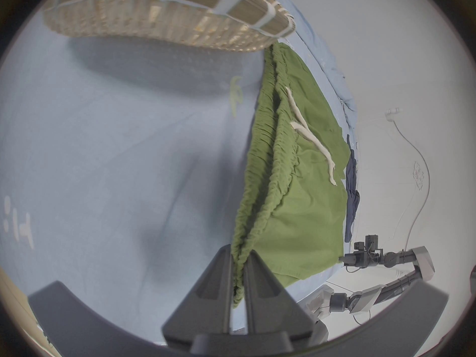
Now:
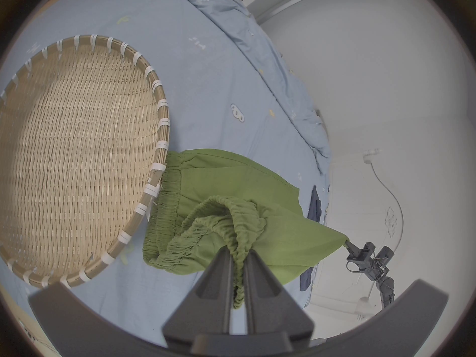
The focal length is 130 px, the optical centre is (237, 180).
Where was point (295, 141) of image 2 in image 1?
[328, 86]
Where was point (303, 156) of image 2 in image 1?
[336, 103]
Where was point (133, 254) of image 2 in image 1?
[241, 109]
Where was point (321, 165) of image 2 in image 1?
[349, 118]
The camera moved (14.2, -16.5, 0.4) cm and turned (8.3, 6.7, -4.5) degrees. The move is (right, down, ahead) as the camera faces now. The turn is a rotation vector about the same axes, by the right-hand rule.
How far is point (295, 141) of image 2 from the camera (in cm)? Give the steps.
In image 1: (328, 86)
Lens distortion: too large to triangulate
Estimated depth ≈ 56.5 cm
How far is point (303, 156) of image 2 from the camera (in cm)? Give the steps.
In image 1: (336, 103)
Lens distortion: too large to triangulate
Estimated depth ≈ 63.3 cm
